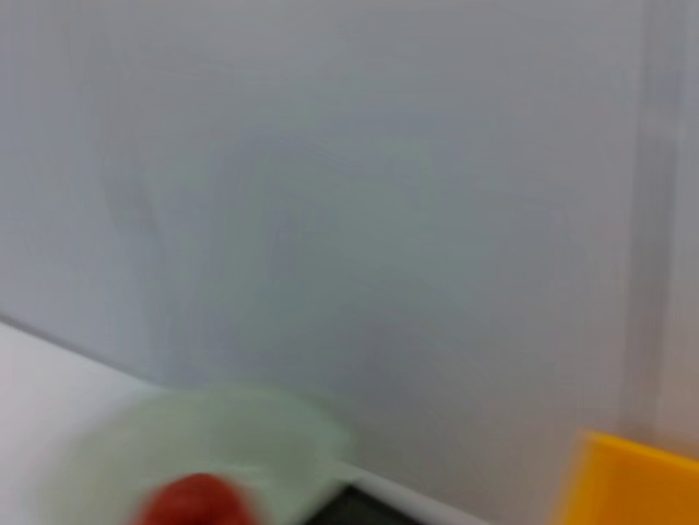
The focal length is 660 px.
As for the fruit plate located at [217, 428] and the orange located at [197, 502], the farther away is the fruit plate.
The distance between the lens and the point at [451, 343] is 44 centimeters.
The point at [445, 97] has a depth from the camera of 36 centimeters.
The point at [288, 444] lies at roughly 53 centimeters from the camera.
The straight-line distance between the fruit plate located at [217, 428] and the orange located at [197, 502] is 12 centimeters.
